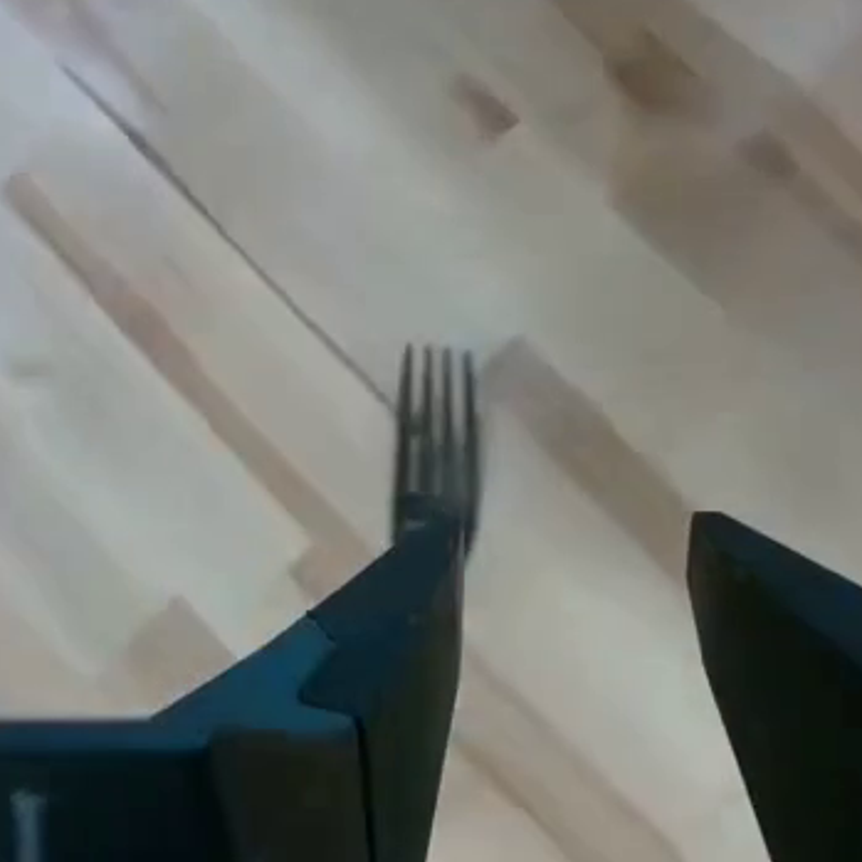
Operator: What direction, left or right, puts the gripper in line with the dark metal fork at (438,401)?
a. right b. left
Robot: b. left
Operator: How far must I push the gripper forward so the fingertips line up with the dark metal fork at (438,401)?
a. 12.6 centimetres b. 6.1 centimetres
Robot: a. 12.6 centimetres
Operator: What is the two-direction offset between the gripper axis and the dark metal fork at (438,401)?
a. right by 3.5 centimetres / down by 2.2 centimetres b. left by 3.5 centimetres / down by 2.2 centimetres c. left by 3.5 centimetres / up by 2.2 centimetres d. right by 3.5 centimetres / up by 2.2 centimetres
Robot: b. left by 3.5 centimetres / down by 2.2 centimetres
